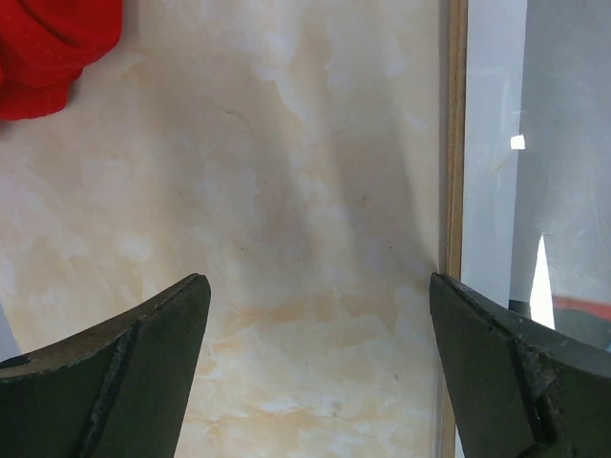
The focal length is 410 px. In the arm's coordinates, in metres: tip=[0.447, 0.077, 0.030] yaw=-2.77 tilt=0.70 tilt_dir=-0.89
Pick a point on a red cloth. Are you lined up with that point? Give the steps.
Red cloth: pixel (1, 52)
Going straight down, the gripper lands at: (326, 273)
Offset right in the image ≈ -0.089 m
Offset up in the image ≈ 0.075 m
Image right, in the arm's axes = (cos(yaw), sin(yaw)) = (cos(-2.77), sin(-2.77)) = (-0.932, -0.363)
Image up, in the arm's axes = (-sin(yaw), cos(yaw)) = (0.363, -0.932)
Move = offset right × image right + offset up × image up = -0.089 × (-0.932, -0.363) + 0.075 × (0.363, -0.932) = (0.110, -0.038) m
Goal = tip + move = (0.447, 0.077) + (0.110, -0.038) = (0.557, 0.039) m
Distance to move = √(0.110² + (-0.038)²) = 0.116 m
Lined up (within 0.02 m)? 0.116 ≥ 0.02, so no
